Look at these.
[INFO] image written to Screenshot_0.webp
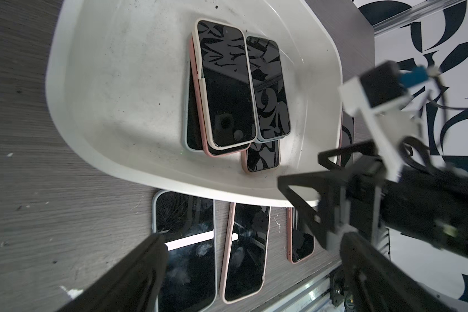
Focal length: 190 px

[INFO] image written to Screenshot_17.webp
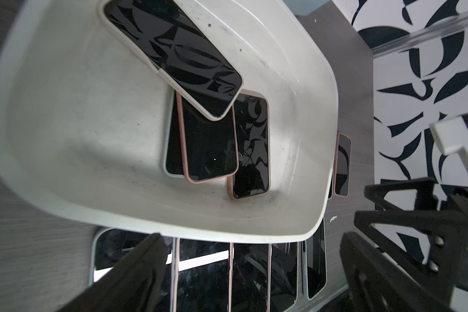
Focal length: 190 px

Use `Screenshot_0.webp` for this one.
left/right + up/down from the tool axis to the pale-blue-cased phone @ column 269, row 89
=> You point straight at the pale-blue-cased phone @ column 269, row 89 after moving 1.3 inches to the right and 0.9 inches up.
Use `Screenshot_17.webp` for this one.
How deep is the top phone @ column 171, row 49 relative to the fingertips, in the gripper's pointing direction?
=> For the fingertips to be even with the top phone @ column 171, row 49, the arm must advance 6.2 inches.
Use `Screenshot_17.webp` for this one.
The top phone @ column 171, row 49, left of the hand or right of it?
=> Aligning the TCP with the top phone @ column 171, row 49 requires a shift to the left.
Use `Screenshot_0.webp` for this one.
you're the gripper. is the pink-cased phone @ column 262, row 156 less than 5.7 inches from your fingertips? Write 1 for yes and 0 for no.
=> 0
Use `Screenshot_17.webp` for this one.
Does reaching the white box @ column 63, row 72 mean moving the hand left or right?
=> To grasp the white box @ column 63, row 72, the jaws have to slide left.
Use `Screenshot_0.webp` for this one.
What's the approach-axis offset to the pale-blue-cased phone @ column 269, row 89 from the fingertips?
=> Measured along the approach axis, the fingertips are short of the pale-blue-cased phone @ column 269, row 89 by 8.9 inches.
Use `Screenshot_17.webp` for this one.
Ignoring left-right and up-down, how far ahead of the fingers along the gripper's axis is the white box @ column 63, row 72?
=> Depth-wise, along the approach, the white box @ column 63, row 72 lies in front of the fingers by 4.5 inches.
